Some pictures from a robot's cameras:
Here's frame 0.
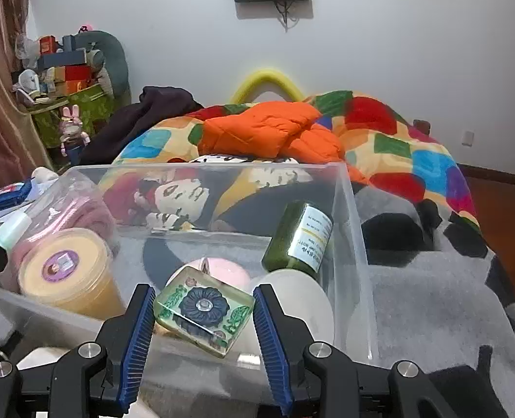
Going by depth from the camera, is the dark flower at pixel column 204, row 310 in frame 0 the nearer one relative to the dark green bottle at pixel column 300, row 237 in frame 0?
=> yes
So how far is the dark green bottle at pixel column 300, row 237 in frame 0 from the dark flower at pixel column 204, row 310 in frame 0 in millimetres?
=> 105 mm
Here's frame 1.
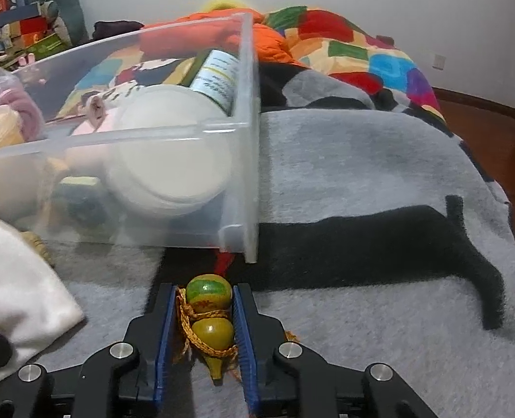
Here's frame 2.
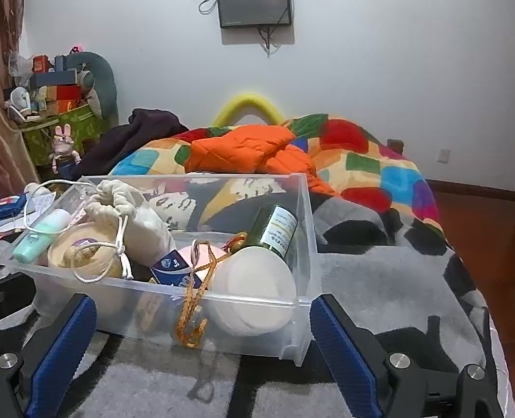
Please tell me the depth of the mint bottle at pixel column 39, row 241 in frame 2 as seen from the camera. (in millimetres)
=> 196 mm
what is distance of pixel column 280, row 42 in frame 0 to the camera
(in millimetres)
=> 1479 mm
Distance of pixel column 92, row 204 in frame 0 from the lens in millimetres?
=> 219 mm
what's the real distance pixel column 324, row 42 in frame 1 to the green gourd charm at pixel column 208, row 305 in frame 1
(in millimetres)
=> 734 mm
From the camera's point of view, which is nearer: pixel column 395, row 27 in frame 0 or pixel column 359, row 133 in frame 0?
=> pixel column 359, row 133 in frame 0
